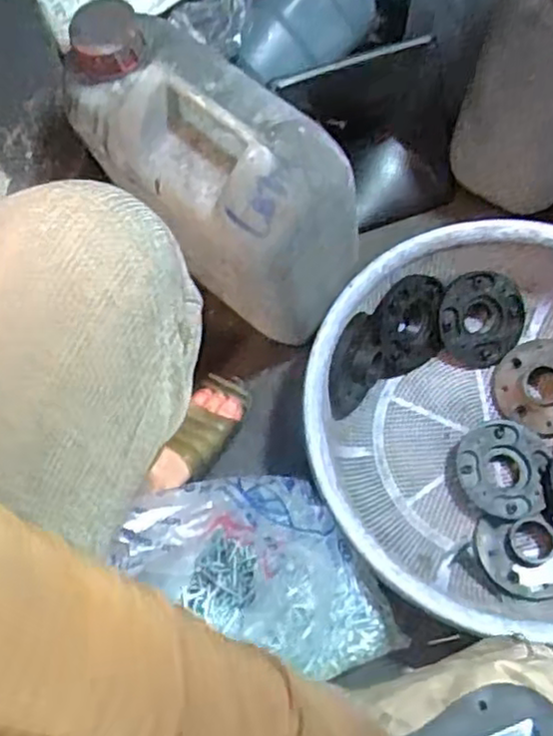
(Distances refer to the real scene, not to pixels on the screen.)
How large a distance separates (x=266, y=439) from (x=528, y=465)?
265mm

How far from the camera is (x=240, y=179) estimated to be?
49.4 centimetres

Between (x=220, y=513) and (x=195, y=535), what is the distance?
0.023 metres

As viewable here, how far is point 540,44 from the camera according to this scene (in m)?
0.596

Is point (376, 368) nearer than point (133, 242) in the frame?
No

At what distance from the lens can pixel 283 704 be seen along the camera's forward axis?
0.931 ft

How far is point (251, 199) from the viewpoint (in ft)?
1.623

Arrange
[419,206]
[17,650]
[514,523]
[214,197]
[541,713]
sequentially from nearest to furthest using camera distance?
[17,650] → [541,713] → [214,197] → [514,523] → [419,206]

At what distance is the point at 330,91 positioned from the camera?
2.521 feet

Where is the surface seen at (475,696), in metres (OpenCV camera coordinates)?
(0.115, 0.189, 0.420)

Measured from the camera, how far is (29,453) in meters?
0.305

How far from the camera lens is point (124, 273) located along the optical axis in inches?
12.44

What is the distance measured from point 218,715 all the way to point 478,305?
0.584 m

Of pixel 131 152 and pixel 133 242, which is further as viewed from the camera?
pixel 131 152

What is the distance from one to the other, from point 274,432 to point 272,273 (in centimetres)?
25.9

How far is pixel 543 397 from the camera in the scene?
0.722 m

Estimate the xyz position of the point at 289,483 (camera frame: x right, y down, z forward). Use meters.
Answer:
(0.011, 0.094, 0.593)

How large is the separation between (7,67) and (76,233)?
36.0cm

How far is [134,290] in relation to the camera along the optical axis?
0.320 m

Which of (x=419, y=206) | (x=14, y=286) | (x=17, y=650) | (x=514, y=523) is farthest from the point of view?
(x=419, y=206)

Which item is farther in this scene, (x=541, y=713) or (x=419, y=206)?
(x=419, y=206)

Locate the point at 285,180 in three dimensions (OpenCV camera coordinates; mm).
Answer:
(7, -130, 486)

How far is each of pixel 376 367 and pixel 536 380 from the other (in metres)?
0.167
